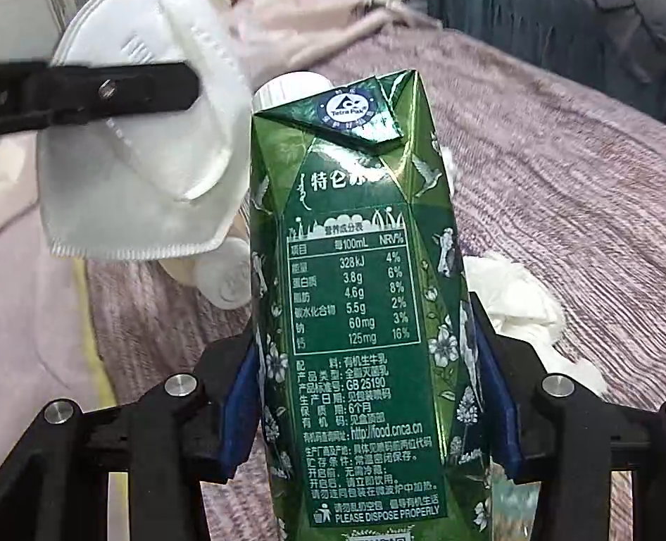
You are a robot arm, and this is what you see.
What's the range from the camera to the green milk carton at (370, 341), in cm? Approx. 8.1 centimetres.
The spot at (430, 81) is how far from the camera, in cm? Approx. 40.8 centimetres.
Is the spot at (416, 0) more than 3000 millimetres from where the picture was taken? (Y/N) N.
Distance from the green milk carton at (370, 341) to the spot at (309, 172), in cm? Approx. 3.7 centimetres.
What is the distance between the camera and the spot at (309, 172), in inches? Approx. 3.5 inches.
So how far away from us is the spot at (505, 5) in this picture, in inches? Approx. 36.1 inches.
